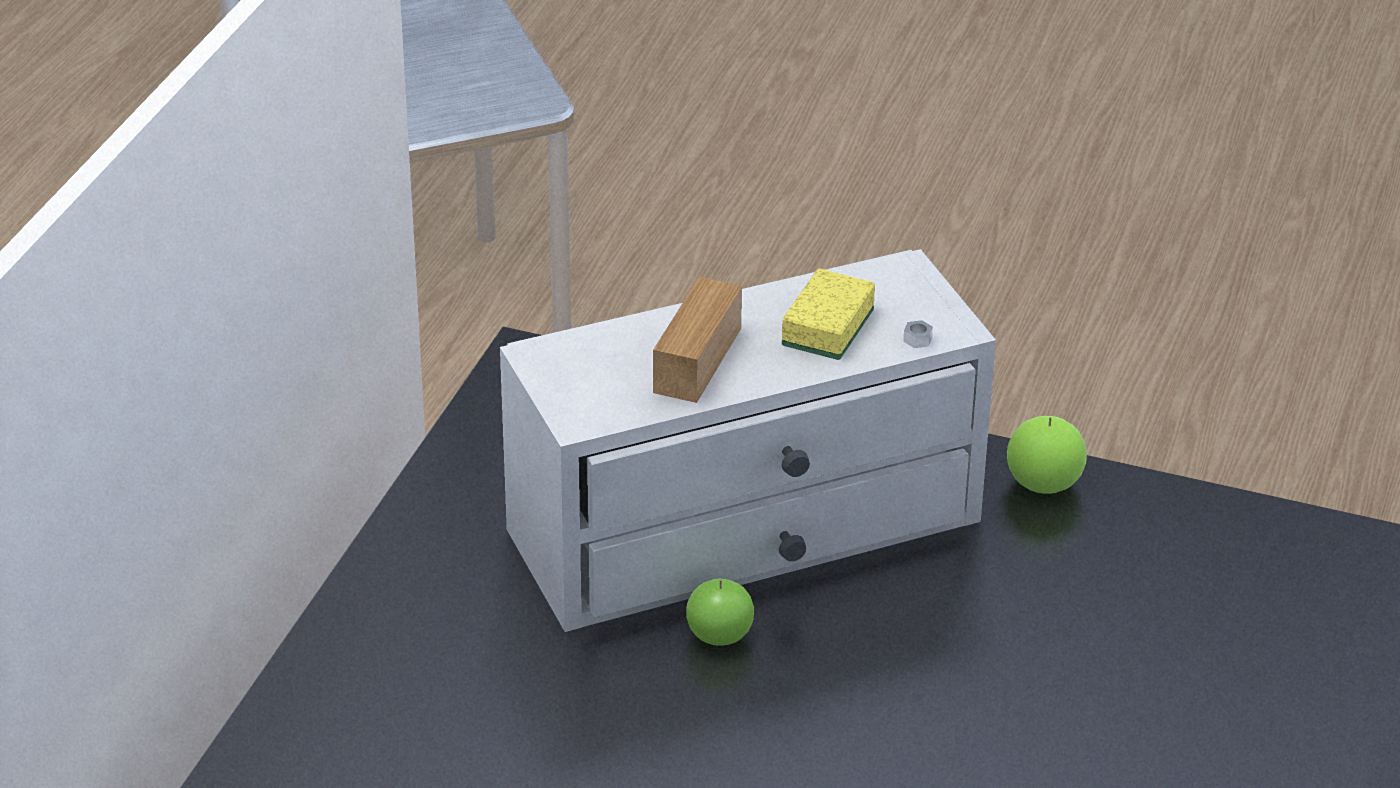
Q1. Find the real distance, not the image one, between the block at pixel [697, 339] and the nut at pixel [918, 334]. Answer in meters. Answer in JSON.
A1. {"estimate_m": 0.2}

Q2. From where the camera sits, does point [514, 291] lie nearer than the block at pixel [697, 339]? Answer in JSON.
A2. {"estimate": false}

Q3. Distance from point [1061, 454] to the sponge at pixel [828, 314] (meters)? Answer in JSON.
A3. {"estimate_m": 0.3}

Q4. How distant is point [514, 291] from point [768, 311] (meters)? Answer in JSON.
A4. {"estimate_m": 1.8}

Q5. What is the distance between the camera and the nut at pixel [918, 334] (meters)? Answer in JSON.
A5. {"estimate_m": 3.0}

